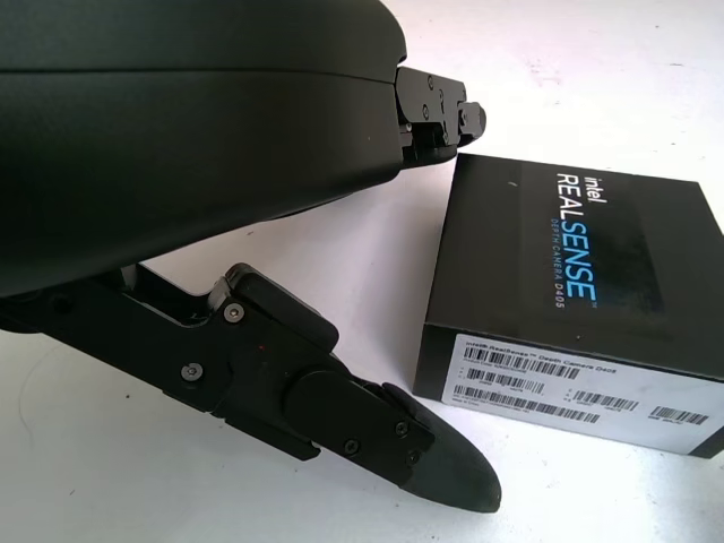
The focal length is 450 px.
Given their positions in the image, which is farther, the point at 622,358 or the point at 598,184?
the point at 598,184

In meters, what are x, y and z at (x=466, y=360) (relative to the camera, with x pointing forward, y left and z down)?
(0.103, -0.024, 0.021)

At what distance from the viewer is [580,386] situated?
3.90 inches

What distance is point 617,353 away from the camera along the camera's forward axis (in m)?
0.091

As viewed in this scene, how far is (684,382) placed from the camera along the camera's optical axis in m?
0.089

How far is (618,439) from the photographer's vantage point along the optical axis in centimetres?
11.0

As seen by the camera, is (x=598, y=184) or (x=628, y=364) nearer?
(x=628, y=364)

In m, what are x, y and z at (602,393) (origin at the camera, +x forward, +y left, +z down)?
(0.099, -0.054, 0.028)

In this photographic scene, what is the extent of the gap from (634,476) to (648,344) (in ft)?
0.124

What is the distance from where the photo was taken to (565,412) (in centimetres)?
10.8

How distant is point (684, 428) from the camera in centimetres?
10.0

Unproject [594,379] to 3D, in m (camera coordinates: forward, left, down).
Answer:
(0.096, -0.051, 0.024)

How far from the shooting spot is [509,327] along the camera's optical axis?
9.6 cm

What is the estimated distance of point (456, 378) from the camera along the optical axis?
0.109 meters

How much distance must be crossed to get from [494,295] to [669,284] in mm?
41

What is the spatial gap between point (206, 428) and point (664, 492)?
0.380 ft

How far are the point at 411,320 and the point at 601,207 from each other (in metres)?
0.063

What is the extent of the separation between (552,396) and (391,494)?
0.149ft

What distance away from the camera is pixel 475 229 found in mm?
117
